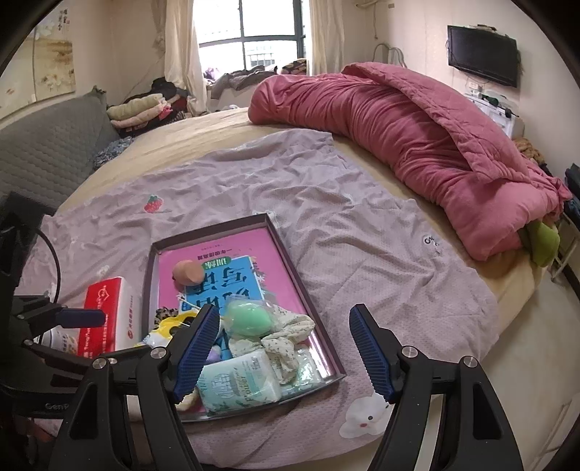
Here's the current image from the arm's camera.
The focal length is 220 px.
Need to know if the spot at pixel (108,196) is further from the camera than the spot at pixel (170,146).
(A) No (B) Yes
(A) No
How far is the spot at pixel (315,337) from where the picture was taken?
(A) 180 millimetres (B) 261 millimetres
(B) 261 millimetres
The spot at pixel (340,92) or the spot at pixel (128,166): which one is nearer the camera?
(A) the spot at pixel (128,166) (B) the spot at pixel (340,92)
(B) the spot at pixel (340,92)
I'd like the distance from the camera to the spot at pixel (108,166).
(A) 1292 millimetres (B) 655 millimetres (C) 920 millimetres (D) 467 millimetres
(C) 920 millimetres
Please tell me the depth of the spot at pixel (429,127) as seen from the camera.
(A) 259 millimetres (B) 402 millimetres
(B) 402 millimetres
